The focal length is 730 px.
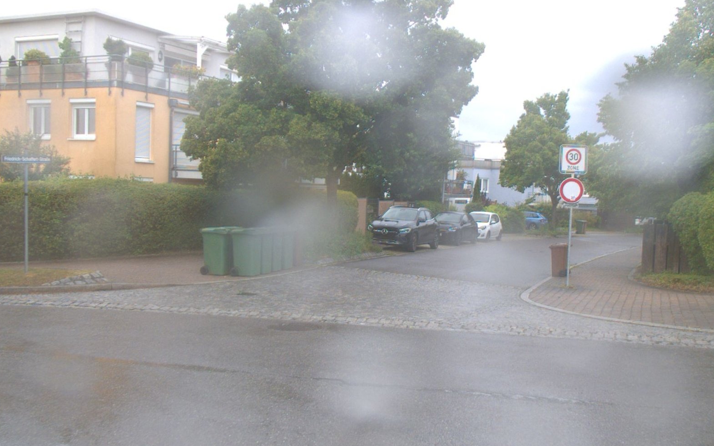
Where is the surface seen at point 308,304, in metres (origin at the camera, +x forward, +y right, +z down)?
(12.78, -0.85, 1.36)

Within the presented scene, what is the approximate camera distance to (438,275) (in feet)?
62.6

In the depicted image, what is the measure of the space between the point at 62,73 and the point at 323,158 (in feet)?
44.7

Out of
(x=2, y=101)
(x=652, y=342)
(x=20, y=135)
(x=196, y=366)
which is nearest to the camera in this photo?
(x=196, y=366)

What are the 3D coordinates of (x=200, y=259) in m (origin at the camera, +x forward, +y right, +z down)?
(21.03, -4.47, 0.99)

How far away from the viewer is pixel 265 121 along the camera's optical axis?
762 inches

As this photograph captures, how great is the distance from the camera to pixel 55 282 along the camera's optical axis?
14.6 m

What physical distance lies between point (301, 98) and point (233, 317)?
451 inches

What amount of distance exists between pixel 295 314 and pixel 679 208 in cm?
1288

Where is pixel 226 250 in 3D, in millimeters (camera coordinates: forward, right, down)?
(17308, -3065, 627)

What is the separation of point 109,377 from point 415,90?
15.1 m

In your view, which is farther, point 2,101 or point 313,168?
point 2,101

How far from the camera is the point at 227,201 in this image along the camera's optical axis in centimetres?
2297

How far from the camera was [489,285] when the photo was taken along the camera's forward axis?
17.6 metres

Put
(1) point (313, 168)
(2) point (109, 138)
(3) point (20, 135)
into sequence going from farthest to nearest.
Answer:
(2) point (109, 138), (3) point (20, 135), (1) point (313, 168)

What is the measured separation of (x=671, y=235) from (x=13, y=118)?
24.6m

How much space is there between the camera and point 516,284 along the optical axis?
60.1 feet

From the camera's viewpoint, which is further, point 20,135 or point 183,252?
point 20,135

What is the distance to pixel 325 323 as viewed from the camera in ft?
36.5

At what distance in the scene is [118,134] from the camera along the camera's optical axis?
27069 mm

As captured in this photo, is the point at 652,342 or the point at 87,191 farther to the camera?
the point at 87,191

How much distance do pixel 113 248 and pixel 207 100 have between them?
194 inches

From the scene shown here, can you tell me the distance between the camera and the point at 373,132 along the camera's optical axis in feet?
73.2
